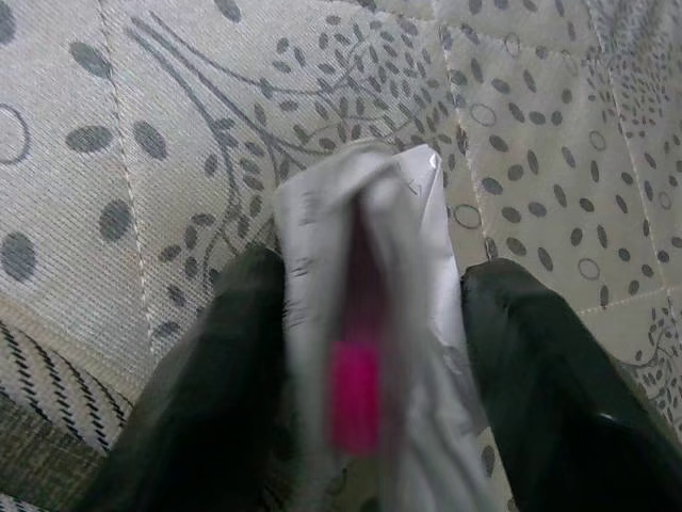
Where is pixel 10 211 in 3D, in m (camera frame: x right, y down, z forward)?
(-0.058, -0.007, 0.075)

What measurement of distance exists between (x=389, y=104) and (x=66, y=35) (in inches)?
2.86

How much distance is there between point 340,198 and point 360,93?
0.034 meters

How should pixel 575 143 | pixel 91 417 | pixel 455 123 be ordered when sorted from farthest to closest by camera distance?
pixel 575 143
pixel 455 123
pixel 91 417

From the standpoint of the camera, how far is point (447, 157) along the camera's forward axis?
122 mm

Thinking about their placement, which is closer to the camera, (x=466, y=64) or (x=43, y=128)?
(x=43, y=128)

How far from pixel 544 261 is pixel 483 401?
0.213ft

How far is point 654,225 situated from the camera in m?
0.168

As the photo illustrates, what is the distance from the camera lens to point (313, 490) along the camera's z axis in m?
0.082

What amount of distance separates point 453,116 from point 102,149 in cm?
9.2

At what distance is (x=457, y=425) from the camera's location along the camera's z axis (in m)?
0.082

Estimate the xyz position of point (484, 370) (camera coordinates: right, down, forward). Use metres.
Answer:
(0.027, 0.023, 0.084)

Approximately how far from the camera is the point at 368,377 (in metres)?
0.084

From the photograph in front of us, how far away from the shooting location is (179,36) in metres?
0.093

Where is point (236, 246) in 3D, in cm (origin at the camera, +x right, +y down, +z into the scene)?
(-2.2, -0.1, 8.9)

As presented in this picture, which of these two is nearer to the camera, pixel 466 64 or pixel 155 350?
pixel 155 350

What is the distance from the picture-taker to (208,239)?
87 mm

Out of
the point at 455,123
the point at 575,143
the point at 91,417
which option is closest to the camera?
the point at 91,417

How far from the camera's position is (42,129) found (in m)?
0.080

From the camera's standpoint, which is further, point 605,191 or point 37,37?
point 605,191

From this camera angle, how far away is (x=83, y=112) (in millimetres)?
83

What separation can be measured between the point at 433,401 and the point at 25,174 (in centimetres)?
8.6
